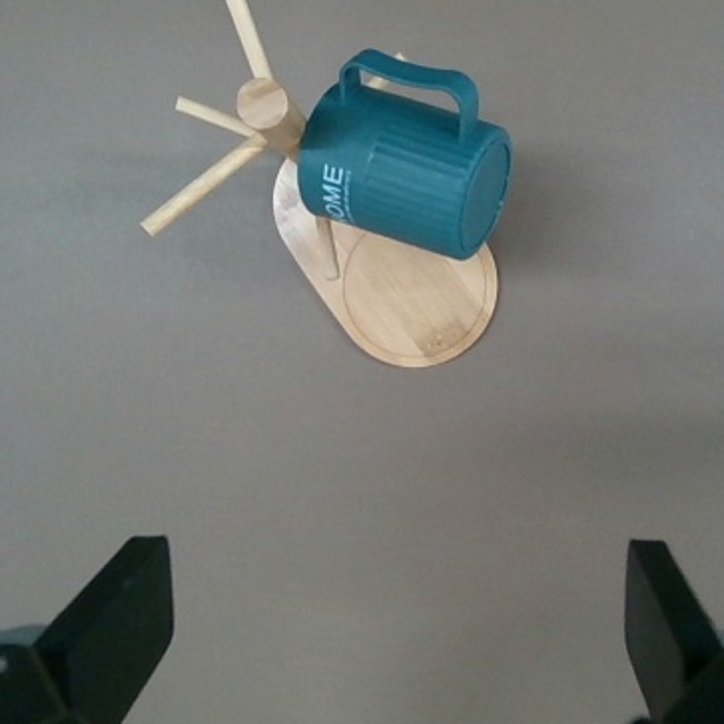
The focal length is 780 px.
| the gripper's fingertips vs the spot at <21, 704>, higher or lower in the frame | Higher. |
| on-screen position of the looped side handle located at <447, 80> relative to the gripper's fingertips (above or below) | Above. |
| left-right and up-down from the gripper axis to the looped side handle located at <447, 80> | Right: 0.4 inches, up: 5.9 inches. |
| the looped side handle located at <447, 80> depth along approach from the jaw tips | 9.4 inches. |
